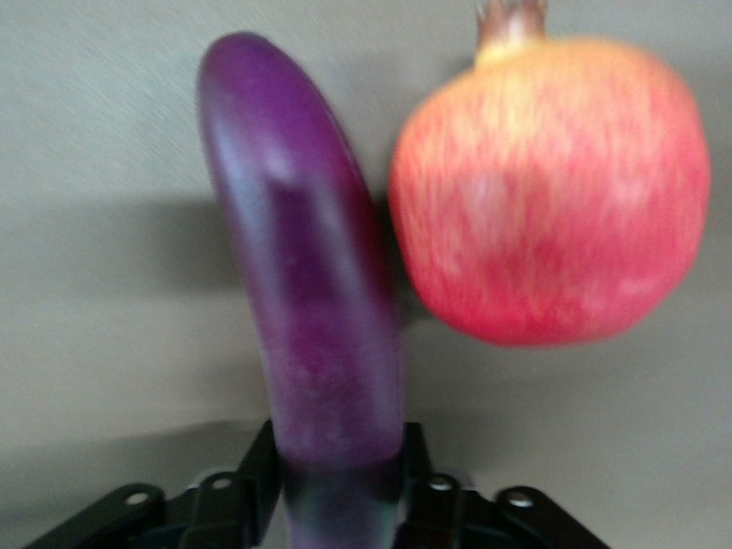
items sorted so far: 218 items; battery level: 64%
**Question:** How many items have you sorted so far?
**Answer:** 218 items

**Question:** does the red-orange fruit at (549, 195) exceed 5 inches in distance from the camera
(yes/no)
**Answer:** No

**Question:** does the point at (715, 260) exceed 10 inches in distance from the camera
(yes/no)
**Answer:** No

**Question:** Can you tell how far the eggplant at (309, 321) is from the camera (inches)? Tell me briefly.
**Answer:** Roughly 4.2 inches from the viewpoint.

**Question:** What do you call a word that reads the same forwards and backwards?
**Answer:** A palindrome

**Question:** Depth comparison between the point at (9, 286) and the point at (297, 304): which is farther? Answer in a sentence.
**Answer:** It's the point at (9, 286).

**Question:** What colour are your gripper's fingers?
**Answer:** Black

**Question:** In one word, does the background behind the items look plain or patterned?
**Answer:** Plain

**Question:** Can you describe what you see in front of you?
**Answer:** A long, glossy purple eggplant is between my black gripper fingers. To its right is a round, red and yellowish pomegranate, and both are against a plain greyish background.

